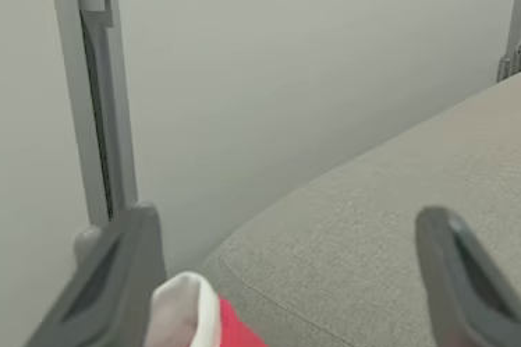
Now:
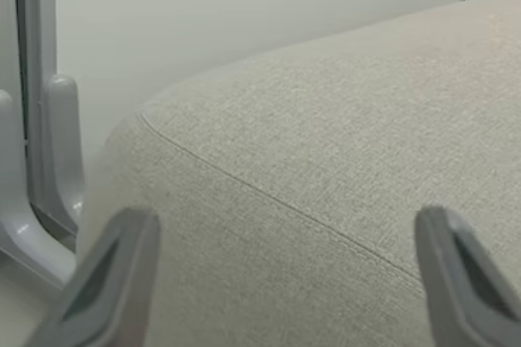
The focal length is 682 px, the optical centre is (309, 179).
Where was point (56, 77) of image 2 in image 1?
[138, 205]
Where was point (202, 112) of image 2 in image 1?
[276, 258]
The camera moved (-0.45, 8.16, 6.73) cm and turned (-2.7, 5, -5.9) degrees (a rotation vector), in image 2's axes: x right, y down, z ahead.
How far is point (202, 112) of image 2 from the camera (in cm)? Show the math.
In image 1: (276, 258)
Lens distortion: small
With the camera's turn undone = (276, 258) rotated by (2.7, -5, 5.9) degrees = (210, 219)
Shift in y = 219 − 112 = 107 px
Pixels from centre = 219 − 179 = 40 px
Depth = (focal length × move down − pixels from centre × move ahead) / shift = (682 × 8.16 − 40 × 6.73) / 107 = (5565.12 − 269.2) / 107 = 5295.92 / 107 = 49.5 cm
